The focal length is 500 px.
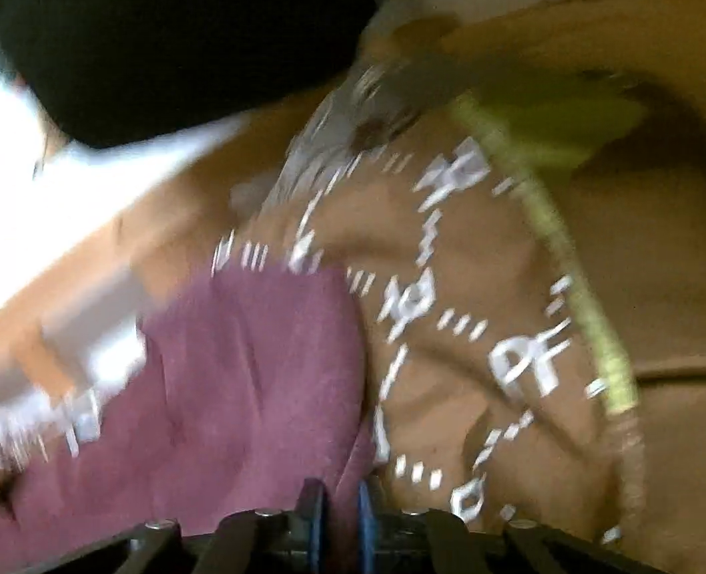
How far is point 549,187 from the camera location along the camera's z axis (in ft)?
0.677

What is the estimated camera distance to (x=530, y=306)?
182 mm

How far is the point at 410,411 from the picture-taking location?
21.1cm

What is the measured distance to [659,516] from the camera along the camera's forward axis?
11.1 cm

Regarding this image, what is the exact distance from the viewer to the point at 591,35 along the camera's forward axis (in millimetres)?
244

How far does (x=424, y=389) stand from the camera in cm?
21.3

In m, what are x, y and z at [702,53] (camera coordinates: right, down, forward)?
(0.164, -0.120, 0.176)

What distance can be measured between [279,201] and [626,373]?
22.7cm

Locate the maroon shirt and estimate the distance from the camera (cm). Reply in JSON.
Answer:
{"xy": [229, 403], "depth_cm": 26.0}

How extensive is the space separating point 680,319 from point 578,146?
10.3 centimetres

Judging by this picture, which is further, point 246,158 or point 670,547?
point 246,158

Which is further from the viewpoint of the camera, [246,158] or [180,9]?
[246,158]

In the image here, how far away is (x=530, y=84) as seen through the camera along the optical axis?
0.818 ft

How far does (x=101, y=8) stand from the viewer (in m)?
0.179

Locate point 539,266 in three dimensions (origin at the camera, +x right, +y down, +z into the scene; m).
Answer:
(0.074, -0.010, 0.189)

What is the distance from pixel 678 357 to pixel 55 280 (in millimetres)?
537

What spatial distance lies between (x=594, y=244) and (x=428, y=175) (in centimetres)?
8.5

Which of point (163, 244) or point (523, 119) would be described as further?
point (163, 244)
